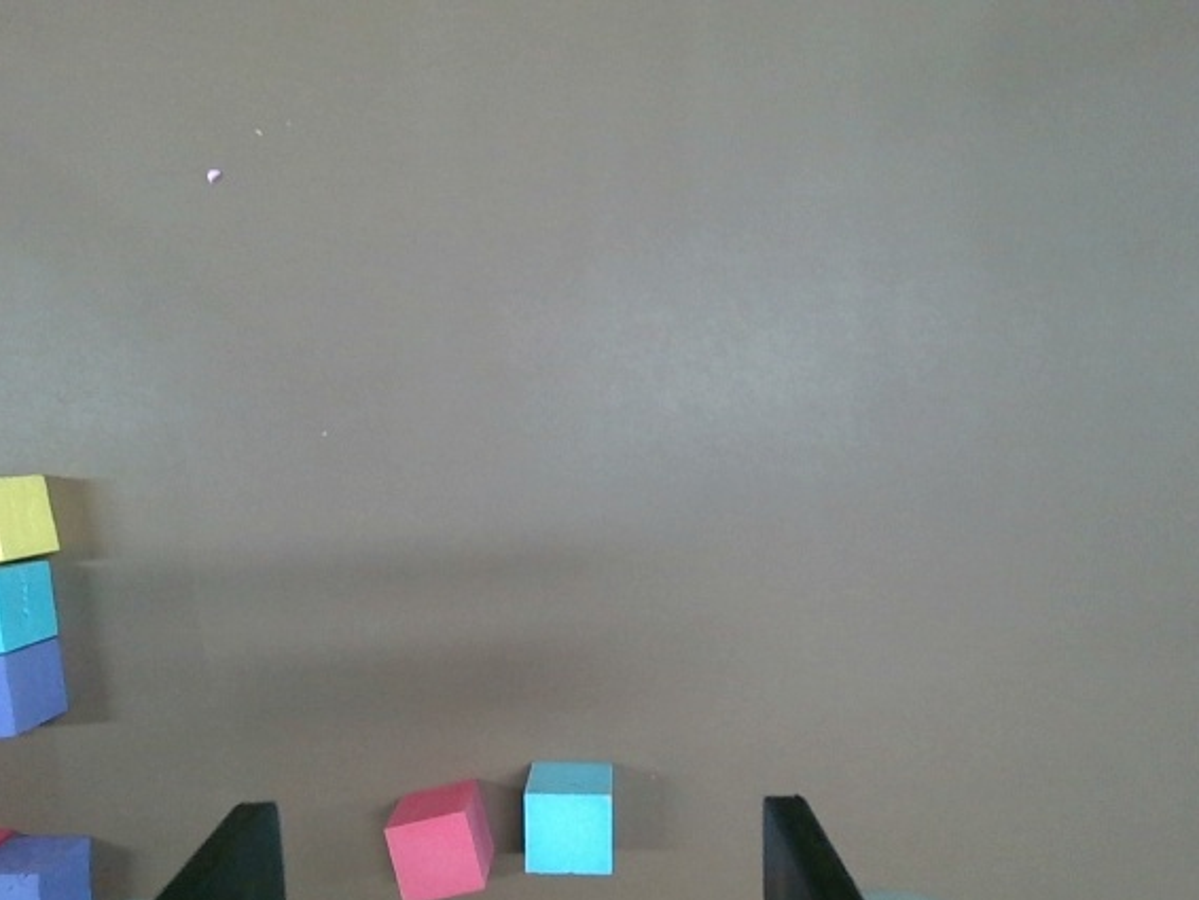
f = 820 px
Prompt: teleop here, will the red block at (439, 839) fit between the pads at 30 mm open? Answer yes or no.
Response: no

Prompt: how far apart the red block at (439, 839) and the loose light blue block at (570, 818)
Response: Roughly 94 mm.

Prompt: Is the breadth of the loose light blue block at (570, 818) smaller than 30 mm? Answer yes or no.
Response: no

